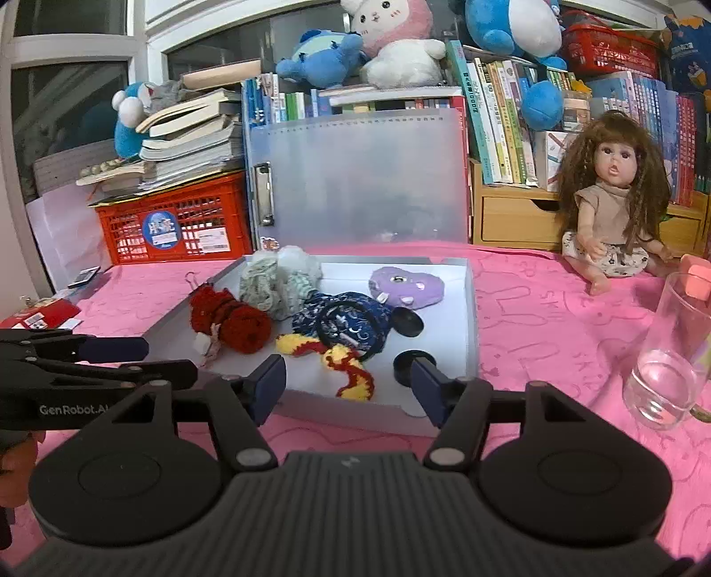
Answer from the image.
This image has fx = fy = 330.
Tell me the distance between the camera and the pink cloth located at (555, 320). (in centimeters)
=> Approx. 29.5 cm.
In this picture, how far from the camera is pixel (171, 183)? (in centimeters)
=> Approx. 49.0 cm.
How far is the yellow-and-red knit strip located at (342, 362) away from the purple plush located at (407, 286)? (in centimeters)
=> Approx. 11.1 cm.
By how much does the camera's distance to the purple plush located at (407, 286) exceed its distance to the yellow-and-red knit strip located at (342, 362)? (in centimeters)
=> Approx. 7.1 cm.
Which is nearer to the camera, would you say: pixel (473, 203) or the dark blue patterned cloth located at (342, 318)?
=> The dark blue patterned cloth located at (342, 318).
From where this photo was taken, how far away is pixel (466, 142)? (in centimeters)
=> Approx. 42.9 cm.
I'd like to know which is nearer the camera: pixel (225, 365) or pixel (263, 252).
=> Pixel (225, 365).
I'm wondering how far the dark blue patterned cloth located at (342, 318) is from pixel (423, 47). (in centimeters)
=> Approx. 47.2 cm.
